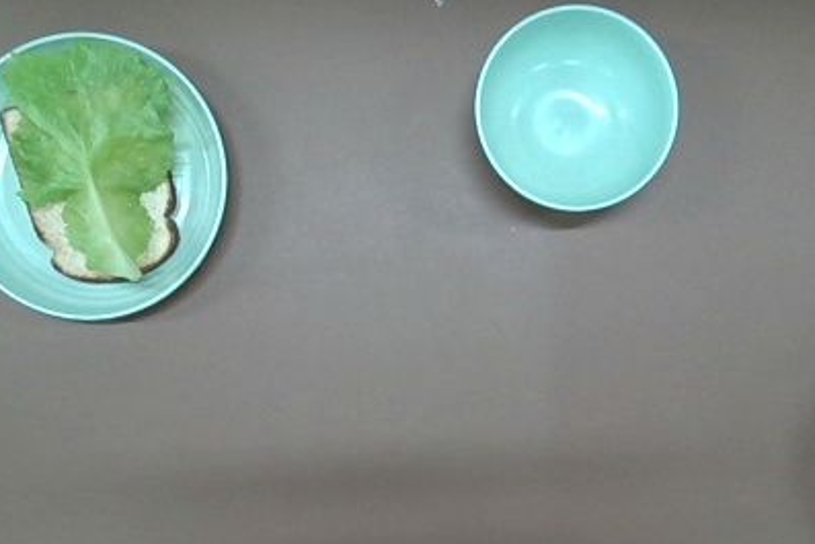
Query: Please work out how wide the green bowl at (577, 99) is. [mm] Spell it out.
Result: One hundred thirty-six millimetres.
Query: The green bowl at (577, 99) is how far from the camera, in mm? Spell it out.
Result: Five hundred sixty-three millimetres.
